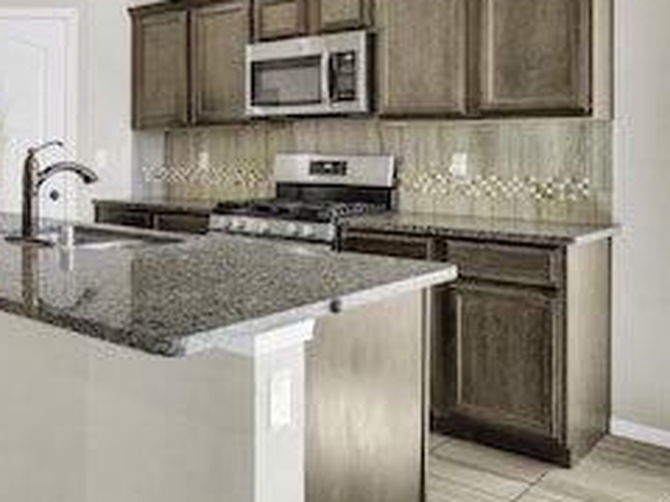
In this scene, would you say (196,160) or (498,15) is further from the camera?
(196,160)

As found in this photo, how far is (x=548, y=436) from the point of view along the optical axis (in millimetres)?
3367

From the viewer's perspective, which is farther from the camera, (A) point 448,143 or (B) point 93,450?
(A) point 448,143

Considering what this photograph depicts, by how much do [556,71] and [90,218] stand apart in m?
2.96

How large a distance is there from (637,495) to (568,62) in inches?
65.5

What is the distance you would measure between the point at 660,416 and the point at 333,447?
7.47 feet

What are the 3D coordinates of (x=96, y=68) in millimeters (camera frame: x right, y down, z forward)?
(-1534, -1169, 4715)

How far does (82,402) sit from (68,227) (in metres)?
1.02

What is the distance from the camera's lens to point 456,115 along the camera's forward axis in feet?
12.1

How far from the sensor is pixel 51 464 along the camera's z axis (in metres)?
2.01

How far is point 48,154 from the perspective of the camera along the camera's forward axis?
4.70m

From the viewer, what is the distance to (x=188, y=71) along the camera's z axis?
464cm

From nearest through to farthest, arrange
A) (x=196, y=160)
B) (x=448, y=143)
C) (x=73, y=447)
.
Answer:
1. (x=73, y=447)
2. (x=448, y=143)
3. (x=196, y=160)

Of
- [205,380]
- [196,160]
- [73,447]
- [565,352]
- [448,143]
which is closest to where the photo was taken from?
[205,380]

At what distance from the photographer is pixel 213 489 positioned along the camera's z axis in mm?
1667

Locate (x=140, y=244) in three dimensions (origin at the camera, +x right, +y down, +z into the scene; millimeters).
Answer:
(-680, -25, 2638)

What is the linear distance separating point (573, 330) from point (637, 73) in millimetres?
1152

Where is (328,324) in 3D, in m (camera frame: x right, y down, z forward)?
(-0.03, 0.16, 1.82)

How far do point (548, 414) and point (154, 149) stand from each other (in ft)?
10.0

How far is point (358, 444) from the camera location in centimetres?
199

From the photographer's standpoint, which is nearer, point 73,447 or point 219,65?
point 73,447

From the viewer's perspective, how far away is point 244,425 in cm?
161

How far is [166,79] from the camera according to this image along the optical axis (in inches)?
187
